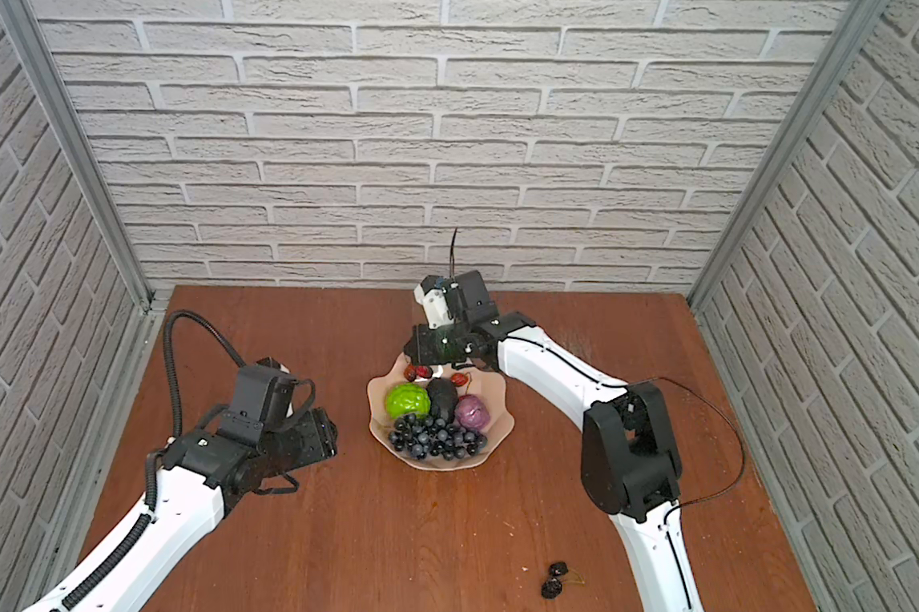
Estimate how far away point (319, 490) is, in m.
0.957
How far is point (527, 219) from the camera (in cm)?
114.7
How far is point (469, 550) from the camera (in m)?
0.893
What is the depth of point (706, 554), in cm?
90.0
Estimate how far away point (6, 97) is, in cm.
83.0
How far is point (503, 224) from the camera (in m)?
1.156
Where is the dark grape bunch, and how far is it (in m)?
(422, 437), 0.919 m
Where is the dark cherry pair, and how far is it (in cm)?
(556, 570), 85.7 cm
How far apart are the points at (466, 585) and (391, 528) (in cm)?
14.3
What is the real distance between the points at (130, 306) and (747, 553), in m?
1.240
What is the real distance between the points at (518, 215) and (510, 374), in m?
0.483
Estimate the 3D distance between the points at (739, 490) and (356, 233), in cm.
83.2
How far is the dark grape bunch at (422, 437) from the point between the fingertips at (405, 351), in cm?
17.9
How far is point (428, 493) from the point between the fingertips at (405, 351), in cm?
24.9
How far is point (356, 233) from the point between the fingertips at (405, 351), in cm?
29.3
